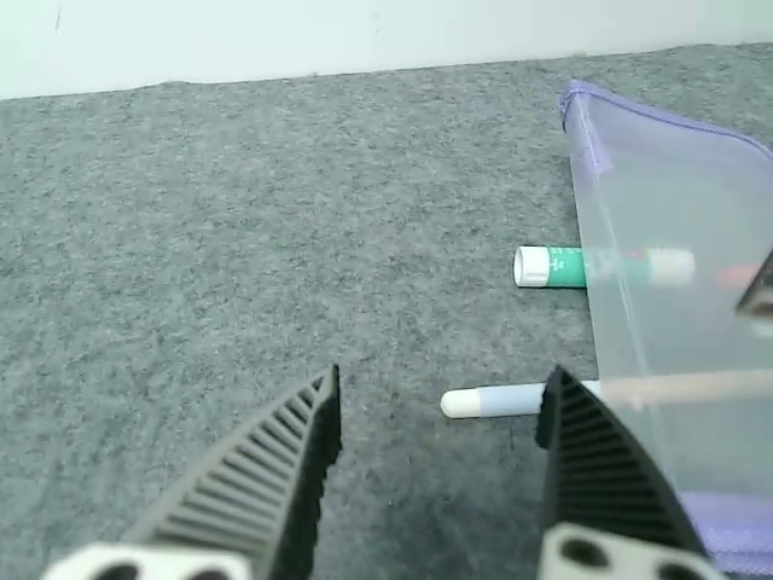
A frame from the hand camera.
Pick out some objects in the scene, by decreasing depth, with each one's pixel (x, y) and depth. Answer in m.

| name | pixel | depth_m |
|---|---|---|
| translucent purple zipper pouch | [675, 210] | 0.312 |
| green glue stick | [533, 266] | 0.264 |
| white marker pen | [516, 399] | 0.222 |

